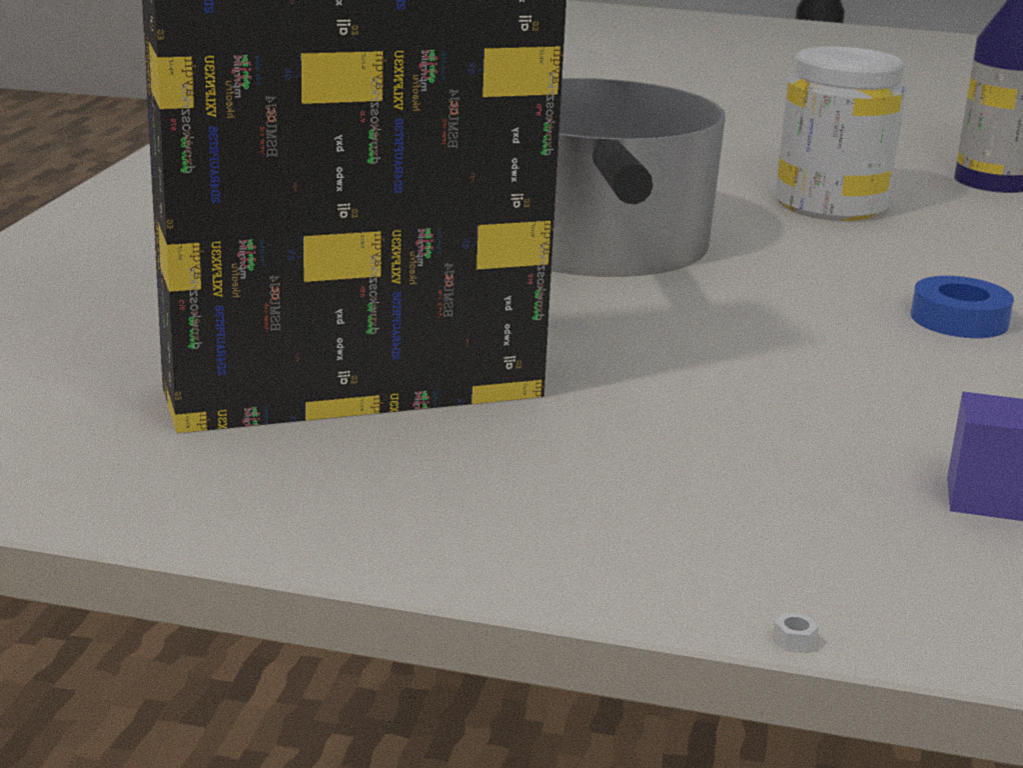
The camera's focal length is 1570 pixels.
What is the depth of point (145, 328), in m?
0.933
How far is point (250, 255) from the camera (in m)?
0.780
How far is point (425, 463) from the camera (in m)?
0.788
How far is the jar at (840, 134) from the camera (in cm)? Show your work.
Physical size ≈ 13.2 cm
Endpoints: (831, 219), (851, 47)
Size in pixels = √((851 − 831)² + (219 − 47)²) = 173 px
Distance from the camera = focal length × physical size / size in pixels = 1570 × 13.2 / 173 = 119.8 cm
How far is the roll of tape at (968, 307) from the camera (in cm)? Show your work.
Physical size ≈ 5.9 cm
Endpoints: (913, 299), (1010, 314)
Size in pixels = √((1010 − 913)² + (314 − 299)²) = 98 px
Distance from the camera = focal length × physical size / size in pixels = 1570 × 5.9 / 98 = 94.5 cm
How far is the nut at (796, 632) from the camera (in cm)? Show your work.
Physical size ≈ 1.8 cm
Endpoints: (774, 630), (817, 634)
Size in pixels = √((817 − 774)² + (634 − 630)²) = 43 px
Distance from the camera = focal length × physical size / size in pixels = 1570 × 1.8 / 43 = 65.7 cm
